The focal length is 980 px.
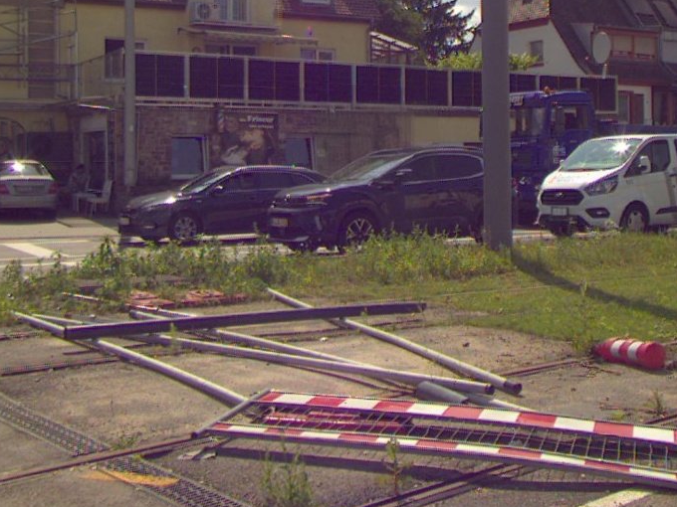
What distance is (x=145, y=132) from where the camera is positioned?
85.3 feet

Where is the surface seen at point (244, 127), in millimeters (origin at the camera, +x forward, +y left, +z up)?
(27522, 2659, 3438)

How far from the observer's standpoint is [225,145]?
27.2 metres

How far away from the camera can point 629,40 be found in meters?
44.8

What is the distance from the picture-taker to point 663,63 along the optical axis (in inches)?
1784

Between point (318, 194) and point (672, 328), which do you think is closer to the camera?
point (672, 328)

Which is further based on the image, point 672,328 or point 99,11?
point 99,11

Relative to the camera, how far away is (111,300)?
389 inches

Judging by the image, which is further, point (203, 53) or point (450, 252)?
point (203, 53)

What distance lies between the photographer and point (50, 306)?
928 cm

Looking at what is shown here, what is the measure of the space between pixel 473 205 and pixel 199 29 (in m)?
17.3

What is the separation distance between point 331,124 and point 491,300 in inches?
760

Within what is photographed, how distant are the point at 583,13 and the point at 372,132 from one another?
19.7m

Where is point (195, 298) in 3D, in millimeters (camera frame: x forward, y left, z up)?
(10029, 1444, -429)

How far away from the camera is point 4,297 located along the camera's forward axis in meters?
9.26

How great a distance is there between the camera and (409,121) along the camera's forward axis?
100 ft

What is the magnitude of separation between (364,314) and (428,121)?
22.1 meters

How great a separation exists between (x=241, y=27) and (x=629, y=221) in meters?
15.8

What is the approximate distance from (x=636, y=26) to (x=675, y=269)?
34776mm

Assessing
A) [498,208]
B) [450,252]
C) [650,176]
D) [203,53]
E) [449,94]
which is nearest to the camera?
[450,252]

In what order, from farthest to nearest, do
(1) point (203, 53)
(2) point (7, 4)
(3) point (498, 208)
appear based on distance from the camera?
(2) point (7, 4) > (1) point (203, 53) > (3) point (498, 208)

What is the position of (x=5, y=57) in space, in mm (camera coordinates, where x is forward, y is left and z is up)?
(28742, 9958, 5627)

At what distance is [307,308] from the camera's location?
9.24 meters
